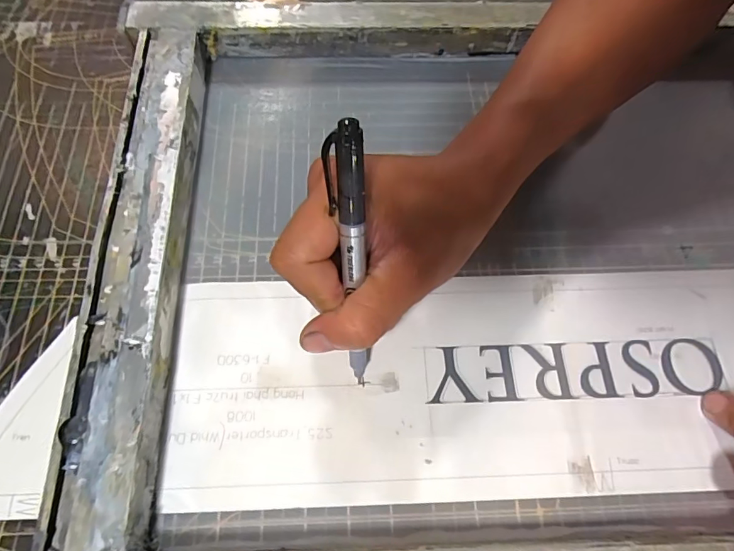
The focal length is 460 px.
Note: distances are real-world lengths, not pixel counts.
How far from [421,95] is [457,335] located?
0.170 metres

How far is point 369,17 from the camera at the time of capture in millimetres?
306

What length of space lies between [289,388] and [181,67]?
0.205 metres

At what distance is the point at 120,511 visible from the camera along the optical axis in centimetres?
18.7

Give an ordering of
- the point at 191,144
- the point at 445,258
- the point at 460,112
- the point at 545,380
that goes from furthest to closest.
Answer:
1. the point at 460,112
2. the point at 191,144
3. the point at 545,380
4. the point at 445,258

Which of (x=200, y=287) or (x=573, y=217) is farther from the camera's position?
(x=573, y=217)

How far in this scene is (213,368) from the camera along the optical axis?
9.31 inches

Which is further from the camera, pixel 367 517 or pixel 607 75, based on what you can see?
pixel 607 75

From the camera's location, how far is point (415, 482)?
0.220m

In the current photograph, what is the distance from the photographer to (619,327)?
257mm

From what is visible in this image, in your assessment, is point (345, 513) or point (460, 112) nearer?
point (345, 513)

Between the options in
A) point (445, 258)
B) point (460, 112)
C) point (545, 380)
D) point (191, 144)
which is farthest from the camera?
point (460, 112)

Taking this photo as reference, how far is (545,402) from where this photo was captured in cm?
23.8

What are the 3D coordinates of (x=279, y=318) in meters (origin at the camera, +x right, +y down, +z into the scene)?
(-0.047, 0.023, 0.248)

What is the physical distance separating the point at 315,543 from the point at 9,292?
0.208 meters

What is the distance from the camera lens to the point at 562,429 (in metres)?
0.234

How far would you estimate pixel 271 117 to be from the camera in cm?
30.2

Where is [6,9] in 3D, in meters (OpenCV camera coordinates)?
(-0.260, -0.191, 0.325)

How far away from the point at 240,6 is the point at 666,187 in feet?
0.981

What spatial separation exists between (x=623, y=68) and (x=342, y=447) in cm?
25.0

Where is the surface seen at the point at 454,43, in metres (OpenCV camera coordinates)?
(0.060, -0.160, 0.320)

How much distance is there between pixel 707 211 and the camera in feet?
0.948

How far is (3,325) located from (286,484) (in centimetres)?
17.2
